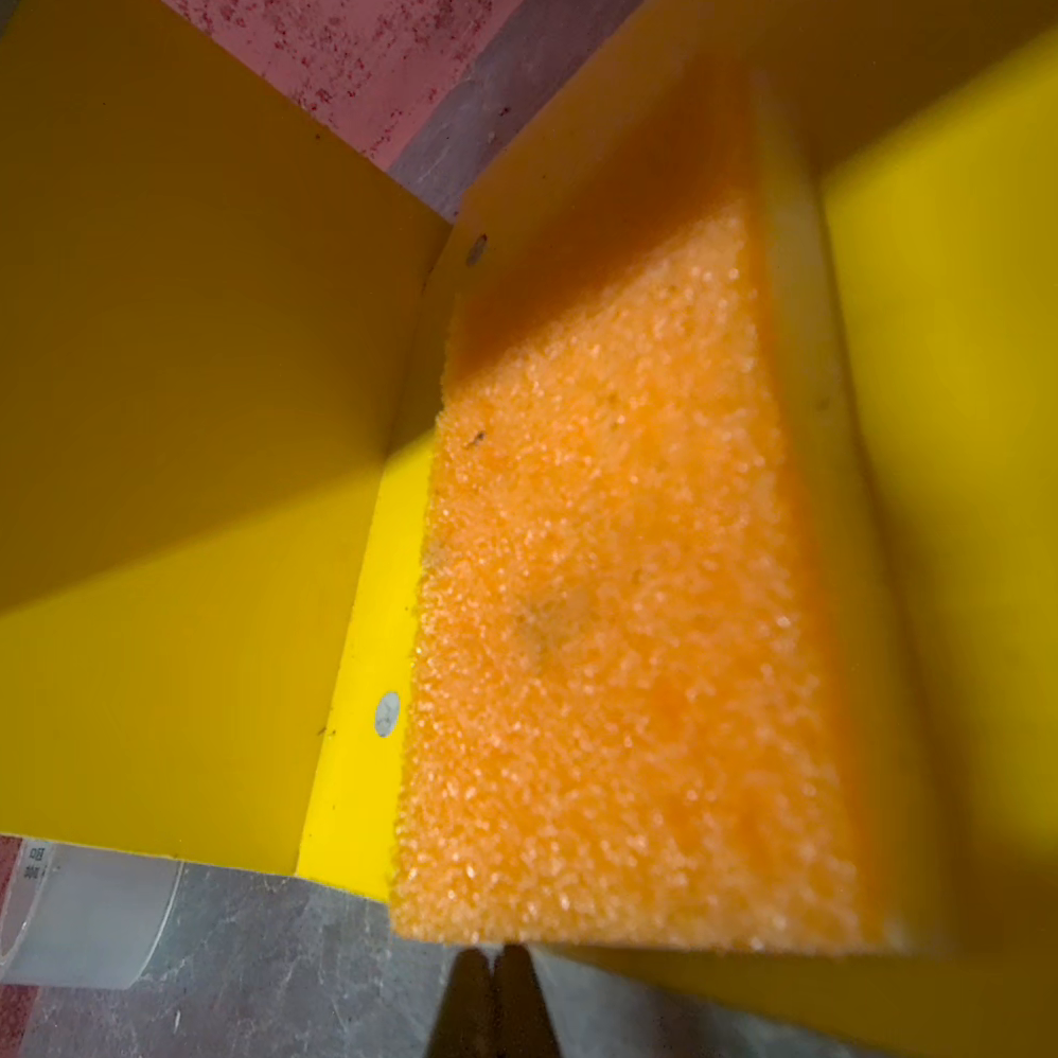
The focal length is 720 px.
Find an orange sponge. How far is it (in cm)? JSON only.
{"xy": [659, 664], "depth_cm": 7.9}
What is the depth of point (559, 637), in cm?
9.3
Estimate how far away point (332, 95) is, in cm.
37.5
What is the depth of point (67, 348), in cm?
16.3
